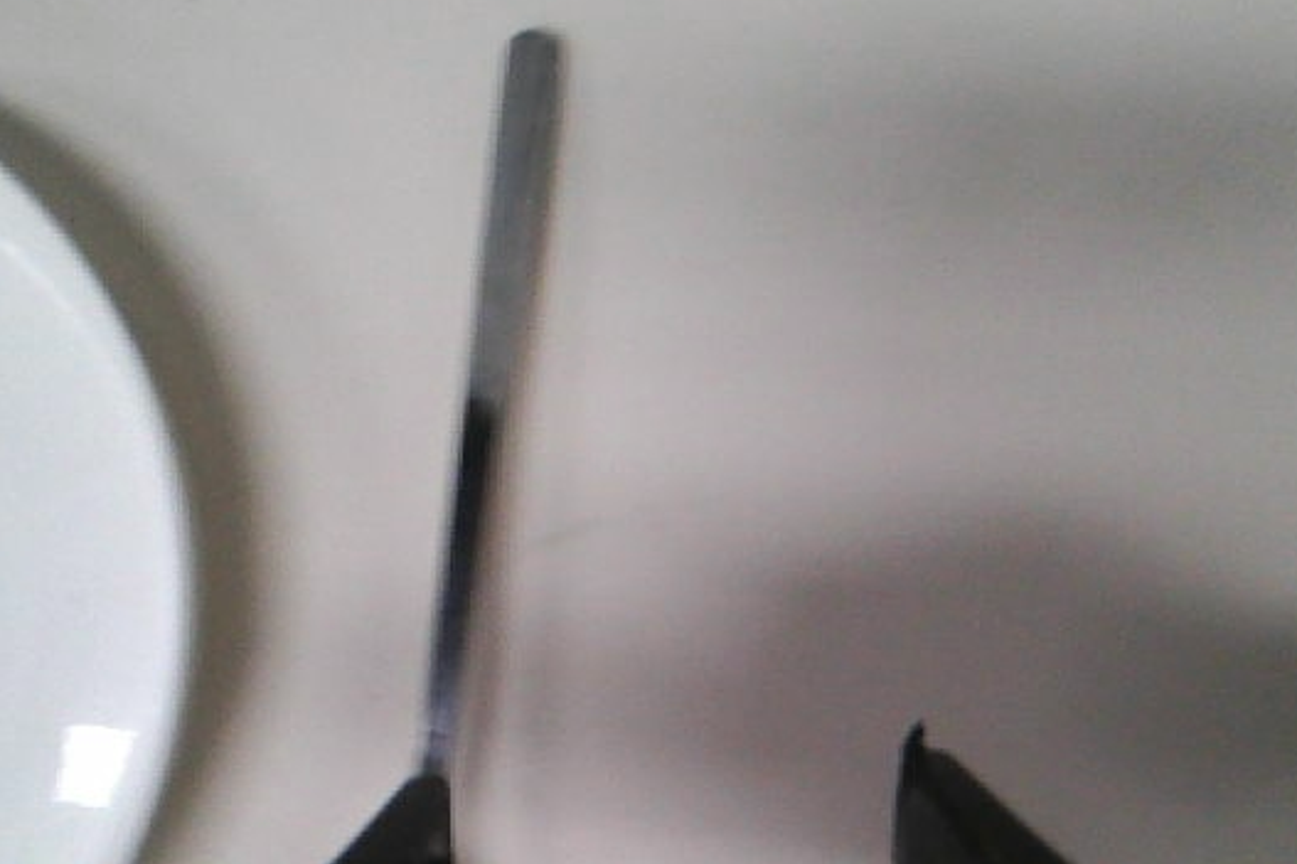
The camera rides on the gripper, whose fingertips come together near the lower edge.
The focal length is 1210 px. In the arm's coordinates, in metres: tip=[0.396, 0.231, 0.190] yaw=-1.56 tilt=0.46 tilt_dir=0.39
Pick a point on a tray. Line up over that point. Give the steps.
Tray: at (985, 279)
Going straight down, the gripper lands at: (770, 754)
Offset right in the picture ~ 0.036 m
Offset up in the picture ~ 0.072 m
Picture right, in the arm's axes = (cos(yaw), sin(yaw)) = (cos(-1.56), sin(-1.56)) = (0.011, -1.000)
Picture up, in the arm's axes = (-sin(yaw), cos(yaw)) = (1.000, 0.011)
Move = offset right * picture right + offset up * picture up = 0.036 * (0.011, -1.000) + 0.072 * (1.000, 0.011) = (0.072, -0.035) m
New position = tip + move = (0.396, 0.231) + (0.072, -0.035) = (0.468, 0.196) m
Distance to move = sqrt(0.072**2 + (-0.035)**2) = 0.080 m
Lined up to begin with (within 0.02 m)? 0.080 >= 0.02, so no
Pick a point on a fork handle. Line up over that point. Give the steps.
Fork handle: at (483, 380)
Going straight down, the gripper lands at: (770, 754)
Offset right in the picture ~ -0.043 m
Offset up in the picture ~ 0.059 m
Picture right, in the arm's axes = (cos(yaw), sin(yaw)) = (cos(-1.56), sin(-1.56)) = (0.011, -1.000)
Picture up, in the arm's axes = (-sin(yaw), cos(yaw)) = (1.000, 0.011)
Move = offset right * picture right + offset up * picture up = -0.043 * (0.011, -1.000) + 0.059 * (1.000, 0.011) = (0.059, 0.044) m
New position = tip + move = (0.396, 0.231) + (0.059, 0.044) = (0.455, 0.275) m
Distance to move = sqrt(0.059**2 + 0.044**2) = 0.074 m
Lined up to begin with (within 0.02 m)? 0.074 >= 0.02, so no
